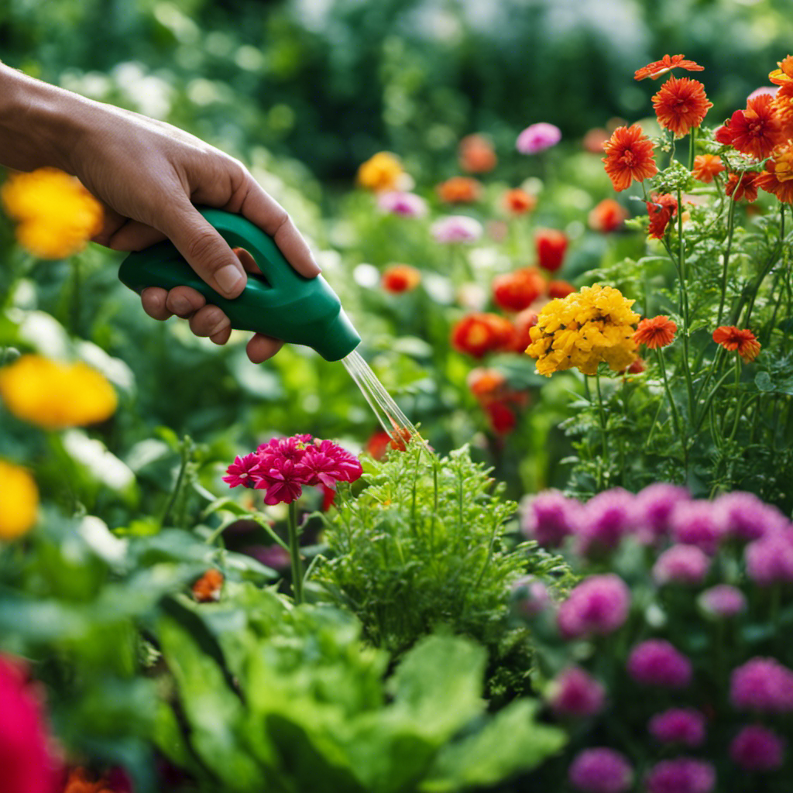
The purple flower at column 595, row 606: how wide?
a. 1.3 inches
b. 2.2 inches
b
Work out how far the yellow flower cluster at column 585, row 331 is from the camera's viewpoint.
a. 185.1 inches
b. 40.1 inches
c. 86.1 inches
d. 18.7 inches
b
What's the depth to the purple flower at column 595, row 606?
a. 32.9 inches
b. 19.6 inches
a
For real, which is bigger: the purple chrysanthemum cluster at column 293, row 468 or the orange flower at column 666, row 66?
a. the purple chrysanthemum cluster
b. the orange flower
a
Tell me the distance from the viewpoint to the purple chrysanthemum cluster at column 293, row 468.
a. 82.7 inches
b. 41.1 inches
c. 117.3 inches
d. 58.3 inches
b
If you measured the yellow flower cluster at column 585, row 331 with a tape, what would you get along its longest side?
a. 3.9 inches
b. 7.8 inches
a
